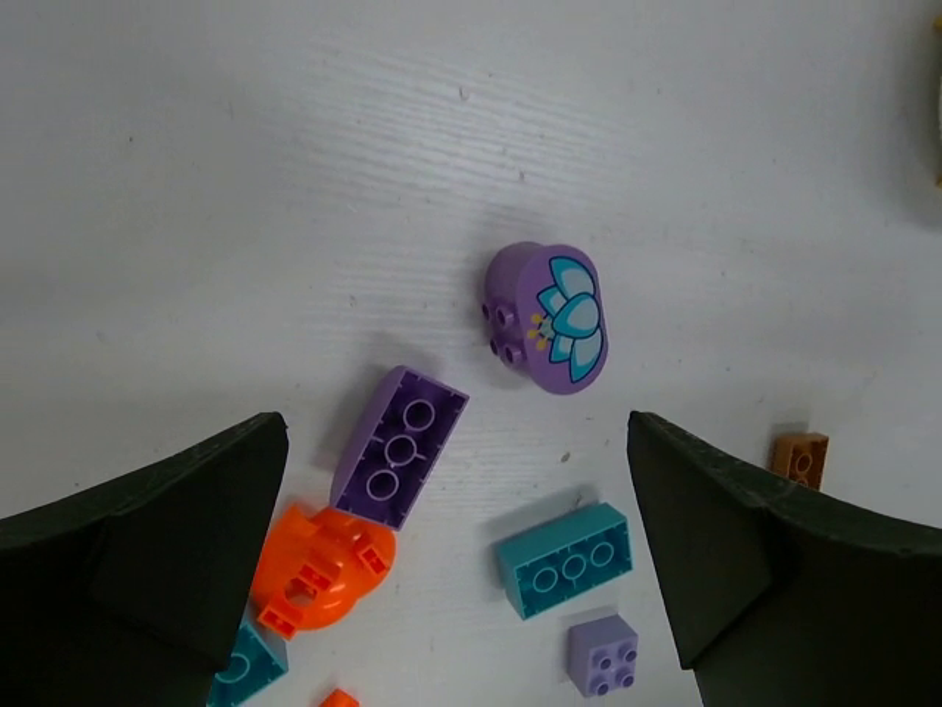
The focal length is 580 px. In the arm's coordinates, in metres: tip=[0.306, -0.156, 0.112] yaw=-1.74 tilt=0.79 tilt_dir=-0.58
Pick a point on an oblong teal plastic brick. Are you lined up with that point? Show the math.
Oblong teal plastic brick: at (561, 558)
Going straight down, the gripper lands at: (373, 360)
Error right in the picture: about 0.084 m
Error up in the picture: about -0.102 m
Picture right, in the arm's axes = (cos(yaw), sin(yaw)) = (cos(-1.74), sin(-1.74)) = (-0.168, -0.986)
Picture up, in the arm's axes = (-sin(yaw), cos(yaw)) = (0.986, -0.168)
Move = error right * picture right + error up * picture up = 0.084 * (-0.168, -0.986) + (-0.102) * (0.986, -0.168) = (-0.115, -0.066) m
Goal = tip + move = (0.306, -0.156) + (-0.115, -0.066) = (0.191, -0.222) m
Length of the move = sqrt((-0.115)^2 + (-0.066)^2) = 0.133 m
Lined up (within 0.02 m)? 0.133 >= 0.02, so no
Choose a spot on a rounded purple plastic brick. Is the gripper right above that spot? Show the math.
Rounded purple plastic brick: at (548, 317)
Going straight down, the gripper lands at: (373, 360)
Error right in the picture: about 0.065 m
Error up in the picture: about 0.017 m
Picture right, in the arm's axes = (cos(yaw), sin(yaw)) = (cos(-1.74), sin(-1.74)) = (-0.168, -0.986)
Picture up, in the arm's axes = (-sin(yaw), cos(yaw)) = (0.986, -0.168)
Move = error right * picture right + error up * picture up = 0.065 * (-0.168, -0.986) + 0.017 * (0.986, -0.168) = (0.006, -0.067) m
Goal = tip + move = (0.306, -0.156) + (0.006, -0.067) = (0.312, -0.223) m
Length of the move = sqrt(0.006^2 + (-0.067)^2) = 0.067 m
Lined up (within 0.02 m)? 0.067 >= 0.02, so no
